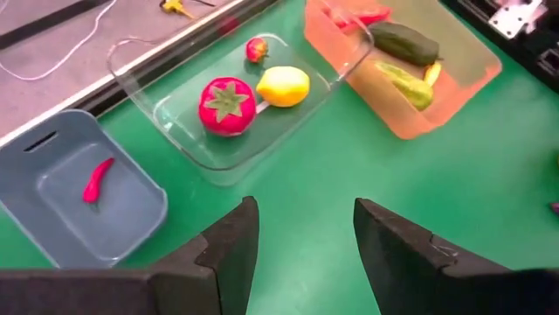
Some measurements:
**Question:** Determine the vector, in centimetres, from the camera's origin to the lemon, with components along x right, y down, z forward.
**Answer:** (0.2, -9.2, 35.1)

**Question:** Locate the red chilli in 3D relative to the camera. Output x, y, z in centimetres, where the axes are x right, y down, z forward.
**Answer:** (-20.3, 2.0, 30.7)

